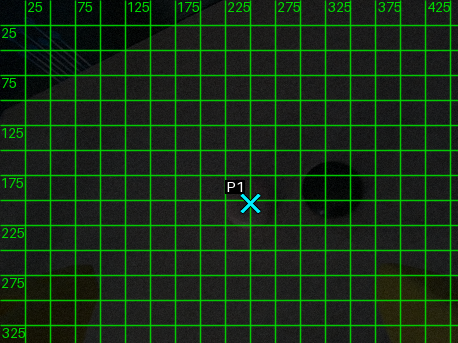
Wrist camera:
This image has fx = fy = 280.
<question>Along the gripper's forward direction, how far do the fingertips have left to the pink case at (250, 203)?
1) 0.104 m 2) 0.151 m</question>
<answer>2) 0.151 m</answer>
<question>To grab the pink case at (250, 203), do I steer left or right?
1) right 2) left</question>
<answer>1) right</answer>
